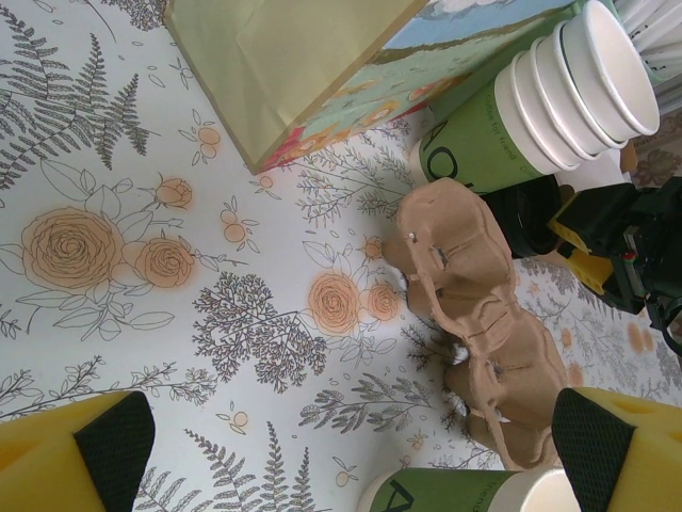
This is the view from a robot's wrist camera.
If I poke the brown pulp carrier tray at (451,251) on its right side, will it slide toward the centre of the photo?

yes

Would you disagree or agree with calling it a mistake to say the cup at (619,69) is left of the gripper from the camera's view?

agree

Would the cup at (619,69) be on the left or right hand side of a person looking over the camera's shoulder?

right

